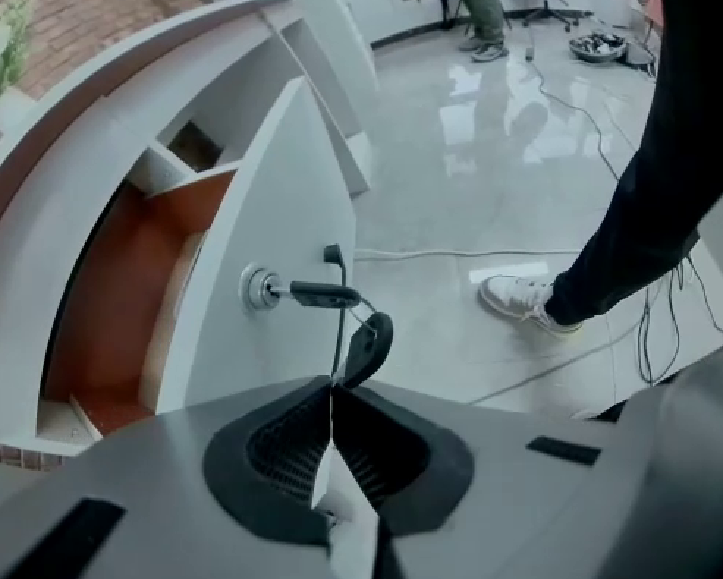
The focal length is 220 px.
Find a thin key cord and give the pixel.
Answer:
(360, 321)

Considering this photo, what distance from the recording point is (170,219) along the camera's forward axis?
0.239 m

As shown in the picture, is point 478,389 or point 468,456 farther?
point 478,389

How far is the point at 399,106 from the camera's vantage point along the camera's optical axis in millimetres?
1043

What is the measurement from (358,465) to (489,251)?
27.64 inches

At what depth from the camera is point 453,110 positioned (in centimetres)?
88.8

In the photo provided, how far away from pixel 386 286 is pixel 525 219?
0.507 metres

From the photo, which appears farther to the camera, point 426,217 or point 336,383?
point 426,217

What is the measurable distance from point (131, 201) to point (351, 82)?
164.0 centimetres

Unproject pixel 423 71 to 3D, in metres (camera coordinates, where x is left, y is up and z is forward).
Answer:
(-0.489, 1.495, 1.122)

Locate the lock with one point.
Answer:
[257, 286]

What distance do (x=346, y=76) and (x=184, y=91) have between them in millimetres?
1502

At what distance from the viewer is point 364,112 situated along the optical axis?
45.07 inches

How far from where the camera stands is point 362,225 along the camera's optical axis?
841 mm

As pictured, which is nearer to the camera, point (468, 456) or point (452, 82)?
point (468, 456)

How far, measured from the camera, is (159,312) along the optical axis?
0.791 feet

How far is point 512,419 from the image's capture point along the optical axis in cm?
5.9

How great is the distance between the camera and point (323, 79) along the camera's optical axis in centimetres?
67.0

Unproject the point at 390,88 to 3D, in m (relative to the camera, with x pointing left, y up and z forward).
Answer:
(-0.242, 1.331, 1.154)
